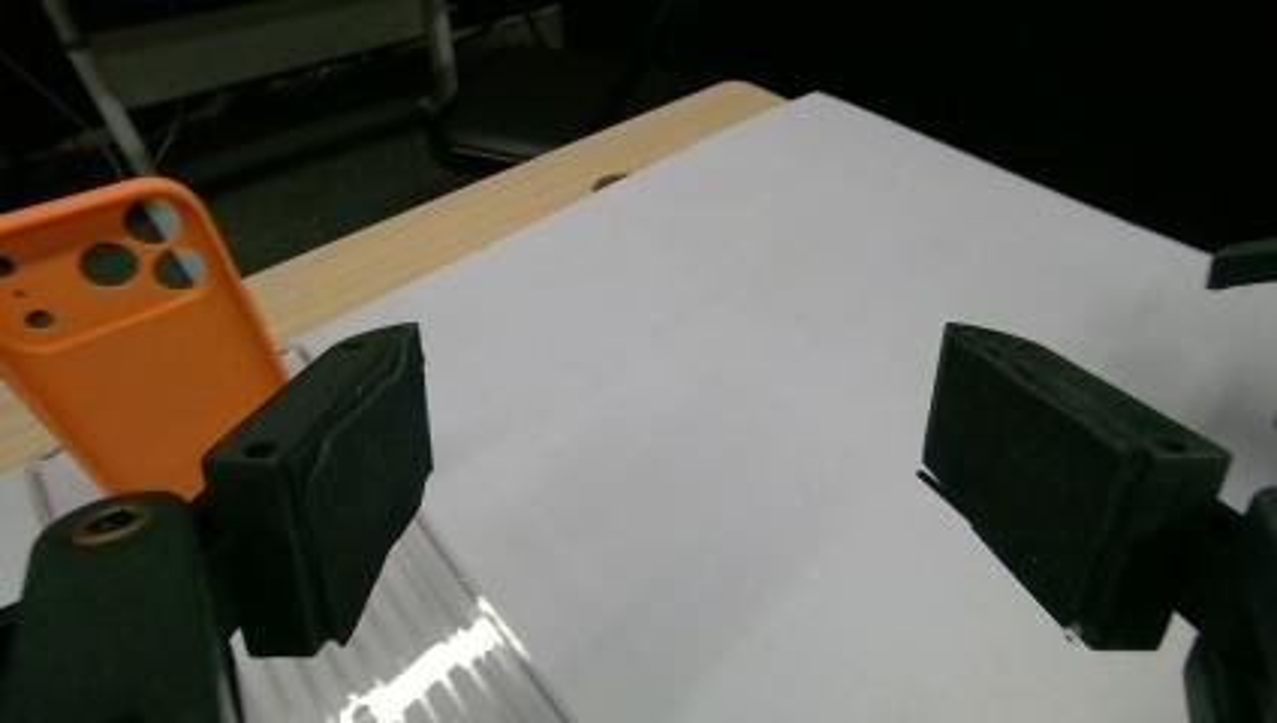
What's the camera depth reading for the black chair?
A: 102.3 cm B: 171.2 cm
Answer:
A
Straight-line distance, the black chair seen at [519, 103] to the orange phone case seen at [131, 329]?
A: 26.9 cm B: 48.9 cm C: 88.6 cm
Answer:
C
